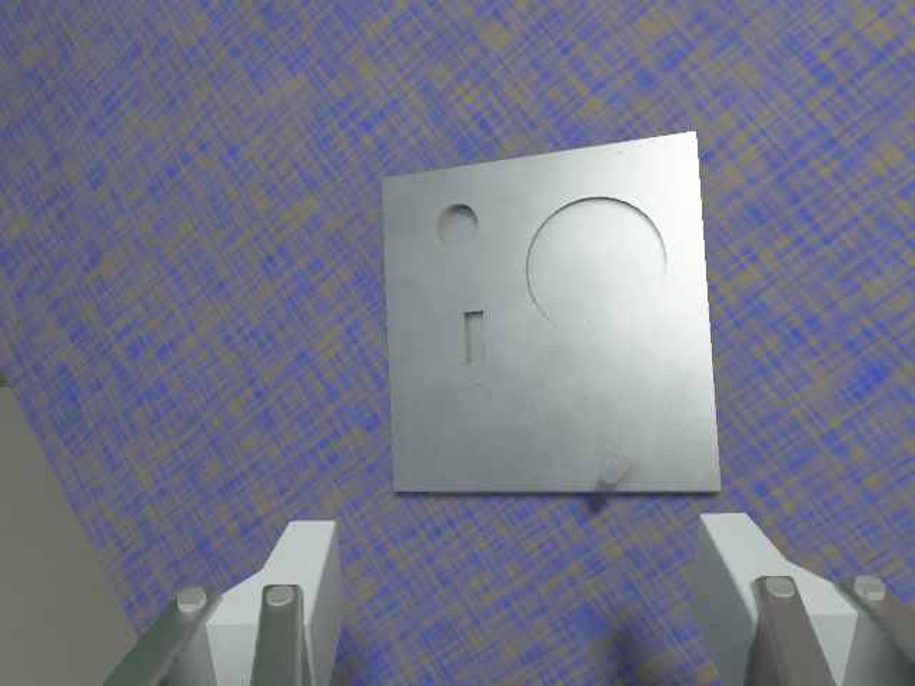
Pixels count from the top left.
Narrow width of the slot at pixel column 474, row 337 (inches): 0.3
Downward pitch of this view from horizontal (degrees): 71
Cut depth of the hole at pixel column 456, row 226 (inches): 0.3
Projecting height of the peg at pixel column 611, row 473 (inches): 1.2
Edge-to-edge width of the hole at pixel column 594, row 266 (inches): 2.1
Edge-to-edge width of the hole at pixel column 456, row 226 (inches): 0.7
